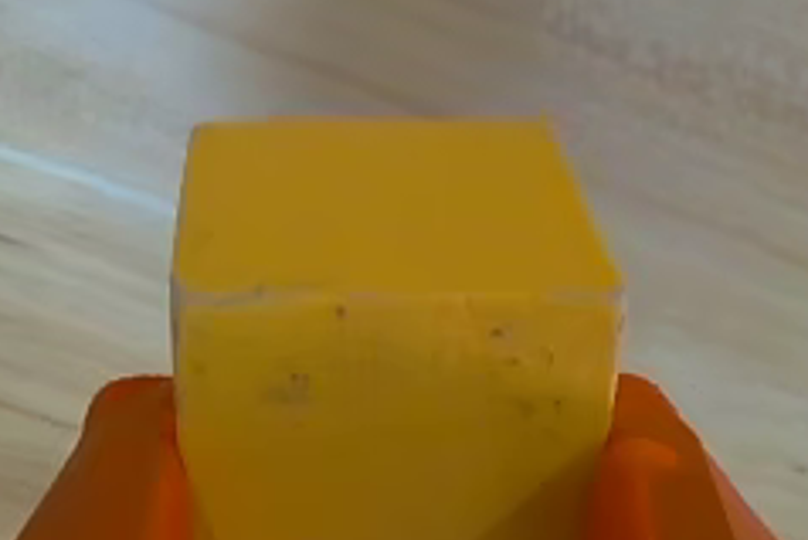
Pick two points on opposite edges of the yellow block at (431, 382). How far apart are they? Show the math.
True size ≈ 4.1 cm
Endpoints: (178, 382), (612, 382)
Size in pixels = 612 - 178 = 434 px
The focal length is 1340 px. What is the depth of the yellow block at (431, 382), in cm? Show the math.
Depth = focal length × true size / size in pixels = 1340 × 4.1 / 434 = 12.7 cm
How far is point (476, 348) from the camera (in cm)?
12.2
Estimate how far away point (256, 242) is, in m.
0.127
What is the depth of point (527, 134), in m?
0.145
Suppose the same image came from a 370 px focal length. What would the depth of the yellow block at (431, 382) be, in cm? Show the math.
Depth = focal length × true size / size in pixels = 370 × 4.1 / 434 = 3.5 cm
